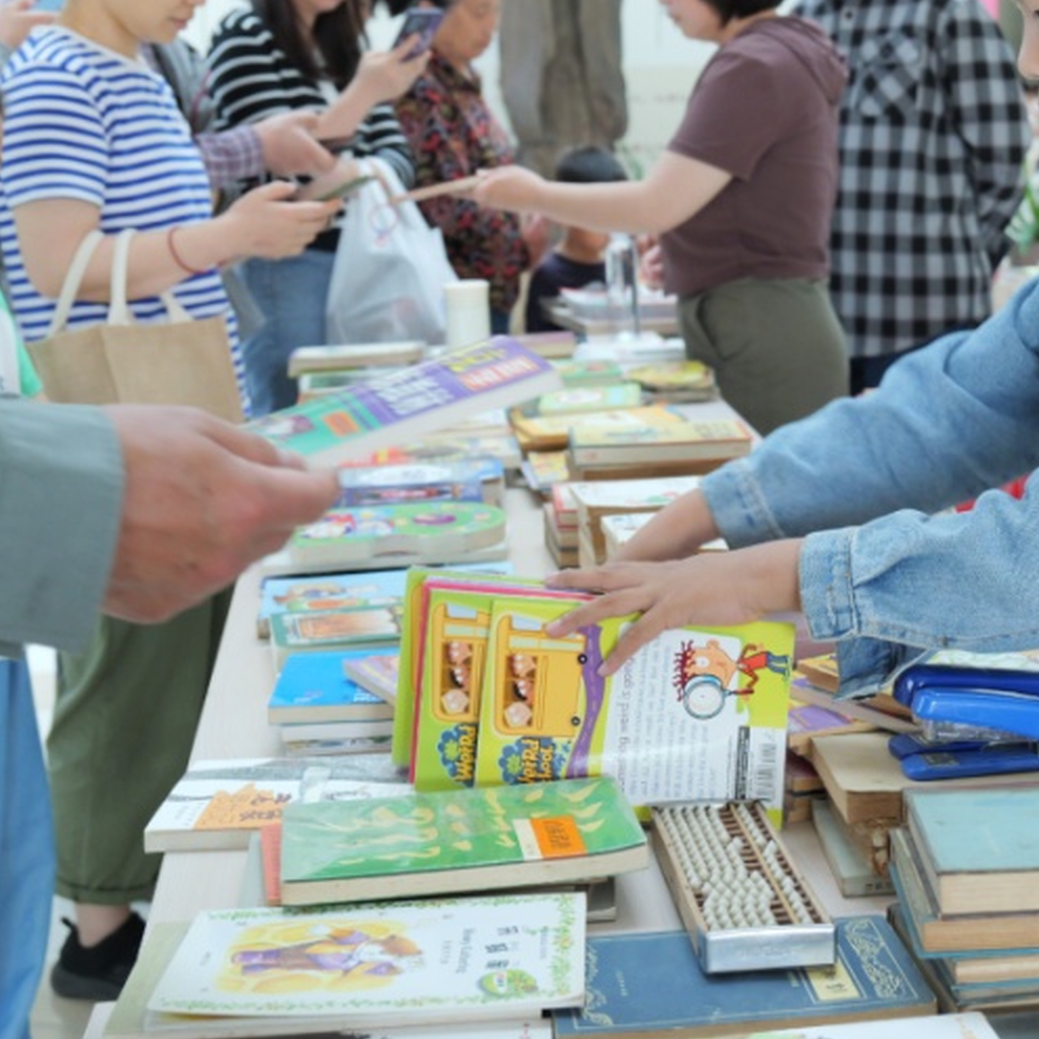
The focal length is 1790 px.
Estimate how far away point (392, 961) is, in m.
0.978
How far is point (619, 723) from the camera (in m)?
1.221
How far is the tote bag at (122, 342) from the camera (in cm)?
219.5
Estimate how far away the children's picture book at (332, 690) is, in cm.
142.7
